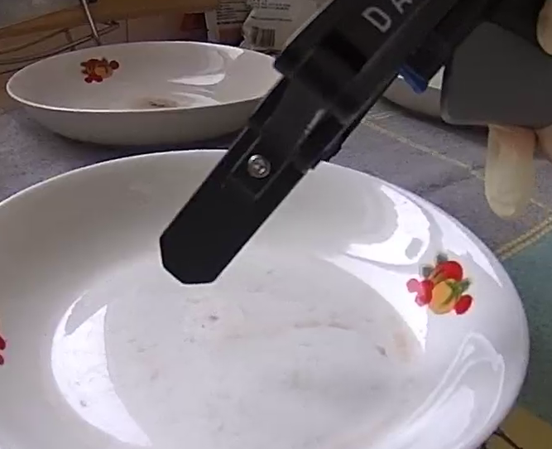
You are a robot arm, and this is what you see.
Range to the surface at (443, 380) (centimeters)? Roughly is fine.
17 centimeters.

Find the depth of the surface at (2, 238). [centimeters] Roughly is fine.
20 centimeters.

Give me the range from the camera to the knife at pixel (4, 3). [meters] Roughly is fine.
0.40 meters.

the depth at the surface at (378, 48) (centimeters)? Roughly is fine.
12 centimeters.

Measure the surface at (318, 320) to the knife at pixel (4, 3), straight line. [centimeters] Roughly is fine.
34 centimeters.

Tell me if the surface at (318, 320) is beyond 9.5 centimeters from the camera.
Yes.

